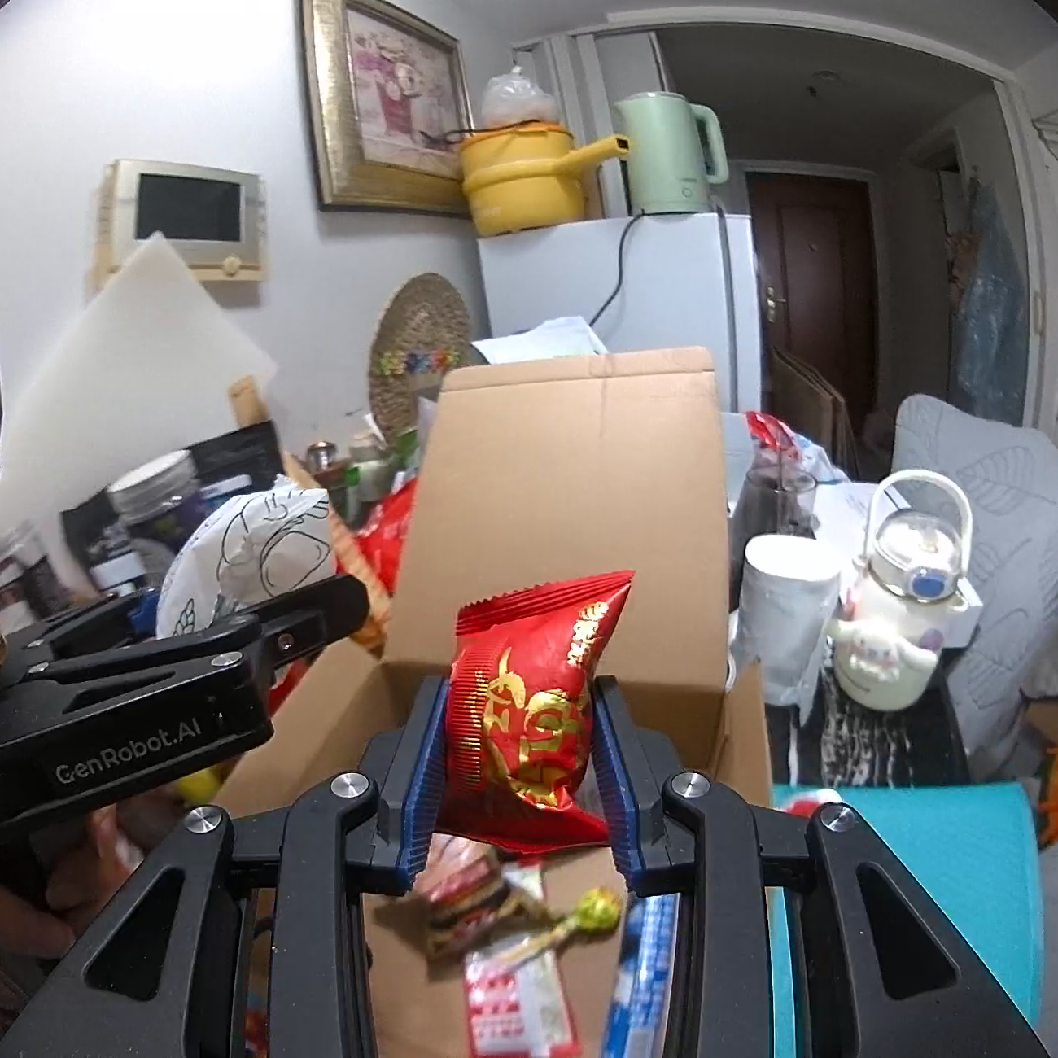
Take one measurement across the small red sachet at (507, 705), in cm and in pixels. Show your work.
Real size ≈ 3.0 cm
Edges: (447, 700), (591, 713)
Apparent size = √((591 - 447)² + (713 - 700)²) = 145 px
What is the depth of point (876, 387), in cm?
277.3
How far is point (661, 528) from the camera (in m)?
0.312
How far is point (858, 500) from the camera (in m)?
0.553
